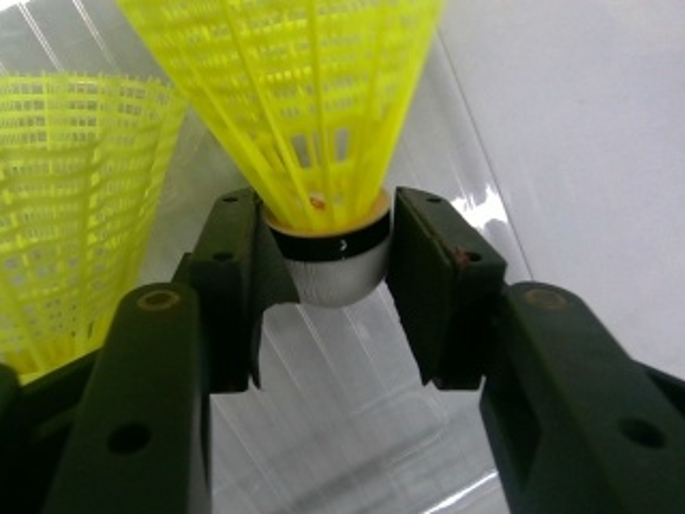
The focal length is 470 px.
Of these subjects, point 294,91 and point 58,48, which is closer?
point 294,91

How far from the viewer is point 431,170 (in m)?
0.123

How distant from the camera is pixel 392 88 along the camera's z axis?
0.224ft

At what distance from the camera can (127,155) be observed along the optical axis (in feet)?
0.283

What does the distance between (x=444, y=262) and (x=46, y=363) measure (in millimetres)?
79

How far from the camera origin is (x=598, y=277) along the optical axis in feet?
0.474

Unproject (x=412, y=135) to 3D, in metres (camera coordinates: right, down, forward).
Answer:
(0.017, -0.031, 0.120)

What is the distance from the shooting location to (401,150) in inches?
4.71

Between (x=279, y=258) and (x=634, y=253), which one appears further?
(x=634, y=253)

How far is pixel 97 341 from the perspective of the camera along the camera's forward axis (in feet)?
0.299

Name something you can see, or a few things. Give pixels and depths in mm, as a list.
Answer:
- yellow shuttlecock [322,97]: 65 mm

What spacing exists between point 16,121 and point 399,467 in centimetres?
13.3

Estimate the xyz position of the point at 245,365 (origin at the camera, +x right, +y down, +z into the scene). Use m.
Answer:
(-0.016, 0.018, 0.076)

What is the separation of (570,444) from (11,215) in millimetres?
94

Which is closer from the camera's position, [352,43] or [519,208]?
[352,43]

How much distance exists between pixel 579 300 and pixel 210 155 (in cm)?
8.2

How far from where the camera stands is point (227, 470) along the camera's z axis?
128mm

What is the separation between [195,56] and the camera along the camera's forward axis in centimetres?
6.1
